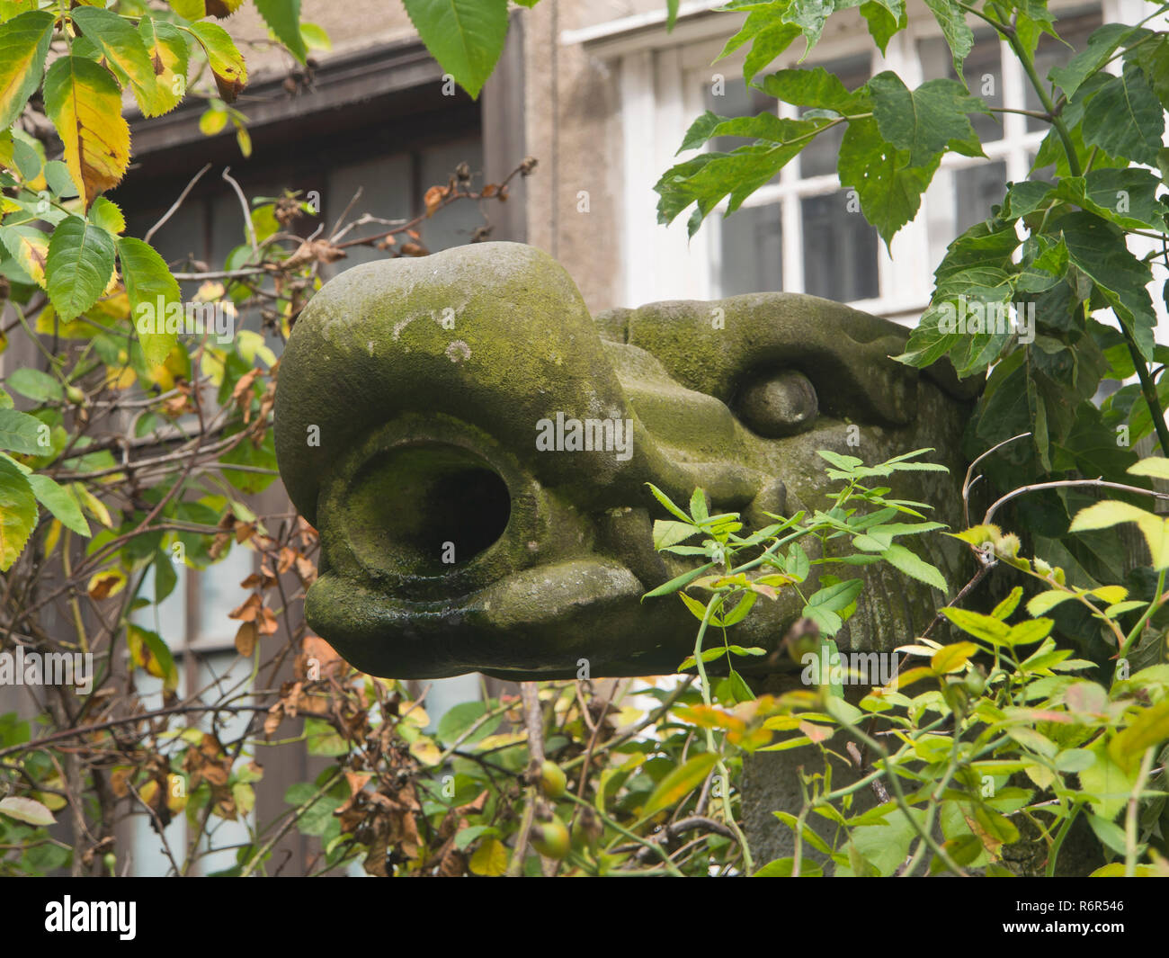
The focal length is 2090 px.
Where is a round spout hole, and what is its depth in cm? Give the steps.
Location: (425, 509)
Edge pixels: (349, 520), (510, 497)
Size in the image = sqrt((510 - 349)**2 + (520 - 497)**2) = 163 px
Actual size ~ 9.4 cm
Depth = focal length * actual size / size in the image = 2090 * 9.4 / 163 = 120.5 cm
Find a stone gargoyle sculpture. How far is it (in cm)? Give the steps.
Location: (566, 452)
Edge pixels: (281, 471), (959, 439)
Size in the image = sqrt((959 - 281)**2 + (471 - 439)**2) = 679 px
Actual size ~ 38.7 cm
Depth = focal length * actual size / size in the image = 2090 * 38.7 / 679 = 119.1 cm
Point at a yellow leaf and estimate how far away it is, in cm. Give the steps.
Location: (88, 124)
Edge pixels: (71, 57), (104, 191)
Size in the image = sqrt((104 - 71)**2 + (191 - 57)**2) = 138 px
Actual size ~ 7.4 cm
Depth = focal length * actual size / size in the image = 2090 * 7.4 / 138 = 112.1 cm
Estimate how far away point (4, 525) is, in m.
1.250
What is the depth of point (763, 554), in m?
1.147
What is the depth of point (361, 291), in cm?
116.2
